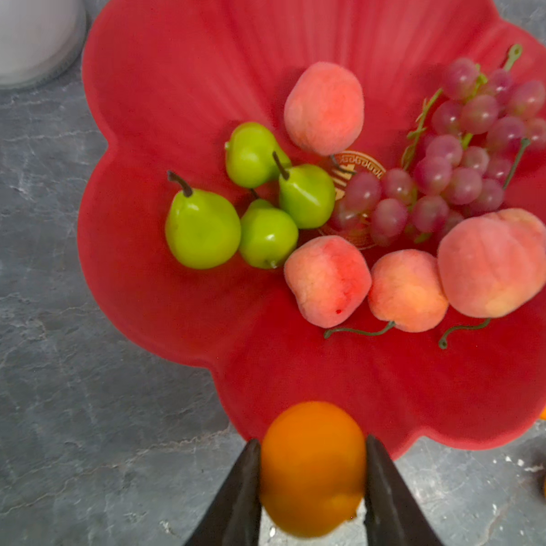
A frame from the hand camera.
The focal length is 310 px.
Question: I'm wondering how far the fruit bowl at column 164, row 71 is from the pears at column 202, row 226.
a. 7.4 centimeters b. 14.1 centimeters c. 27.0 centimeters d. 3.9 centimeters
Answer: a

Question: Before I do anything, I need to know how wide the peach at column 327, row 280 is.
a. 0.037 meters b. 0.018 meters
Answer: a

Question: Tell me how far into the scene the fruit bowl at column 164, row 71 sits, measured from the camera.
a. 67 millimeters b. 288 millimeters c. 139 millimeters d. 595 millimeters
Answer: c

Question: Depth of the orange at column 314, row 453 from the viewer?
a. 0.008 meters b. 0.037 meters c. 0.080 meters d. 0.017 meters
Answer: c

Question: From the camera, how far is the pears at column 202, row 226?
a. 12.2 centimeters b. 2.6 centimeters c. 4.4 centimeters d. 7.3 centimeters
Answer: a

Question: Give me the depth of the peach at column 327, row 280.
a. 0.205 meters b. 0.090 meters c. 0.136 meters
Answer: c

